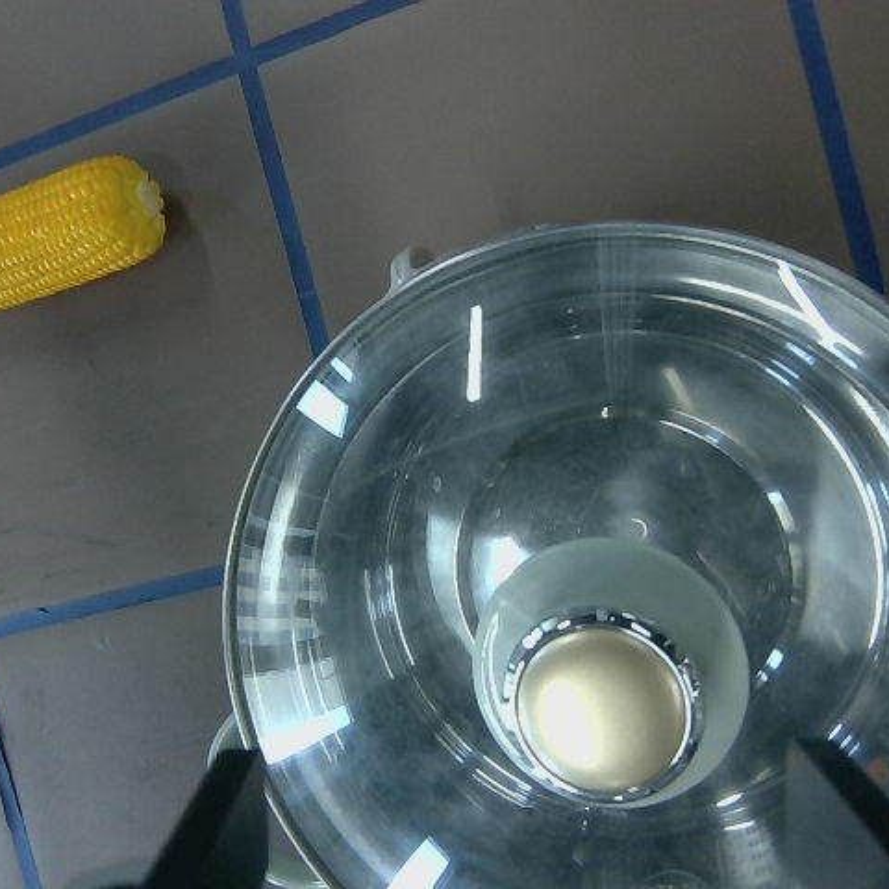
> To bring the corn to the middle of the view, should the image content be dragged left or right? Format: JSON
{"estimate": "right"}
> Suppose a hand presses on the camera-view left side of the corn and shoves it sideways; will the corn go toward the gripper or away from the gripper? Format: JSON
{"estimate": "toward the gripper"}
